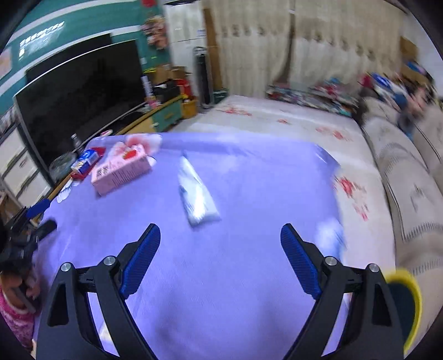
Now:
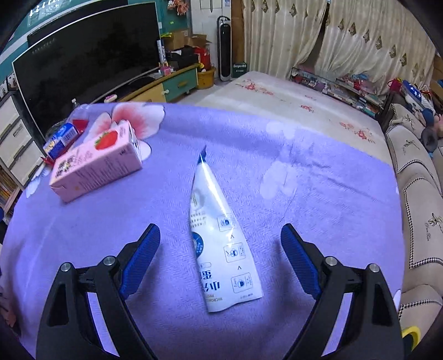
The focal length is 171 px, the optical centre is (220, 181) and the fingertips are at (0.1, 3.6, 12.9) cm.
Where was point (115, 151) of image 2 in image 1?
[138, 159]
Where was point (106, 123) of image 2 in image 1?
[121, 148]
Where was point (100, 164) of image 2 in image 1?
[128, 167]
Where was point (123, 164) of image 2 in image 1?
[141, 168]
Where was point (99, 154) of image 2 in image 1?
[127, 162]
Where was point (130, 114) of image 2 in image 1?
[138, 140]
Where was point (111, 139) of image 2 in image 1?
[132, 153]
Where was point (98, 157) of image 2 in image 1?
[127, 163]
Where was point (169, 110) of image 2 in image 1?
[165, 136]
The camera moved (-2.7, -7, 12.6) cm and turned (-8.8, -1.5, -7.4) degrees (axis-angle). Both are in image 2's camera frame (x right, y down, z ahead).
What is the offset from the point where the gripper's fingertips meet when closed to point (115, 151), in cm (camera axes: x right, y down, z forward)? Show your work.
In image 1: (138, 159)
Lens distortion: too large to triangulate
Estimated depth ≈ 14.7 cm
Right of the camera ≈ -10.5 cm
Down from the camera ≈ -3.0 cm
From the fingertips = (right, down, depth) − fingertips = (-10.5, -3.0, 14.7) − (0.1, 3.6, 12.9) = (-10.6, -6.6, 1.8) cm
Would the fingertips close on that exact spot? no
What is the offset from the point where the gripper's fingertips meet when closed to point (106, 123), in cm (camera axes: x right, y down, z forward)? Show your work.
In image 1: (121, 148)
Lens distortion: too large to triangulate
Estimated depth ≈ 23.0 cm
Right of the camera ≈ -19.3 cm
Down from the camera ≈ -9.8 cm
From the fingertips = (right, down, depth) − fingertips = (-19.3, -9.8, 23.0) − (0.1, 3.6, 12.9) = (-19.4, -13.4, 10.1) cm
Would the fingertips close on that exact spot? no
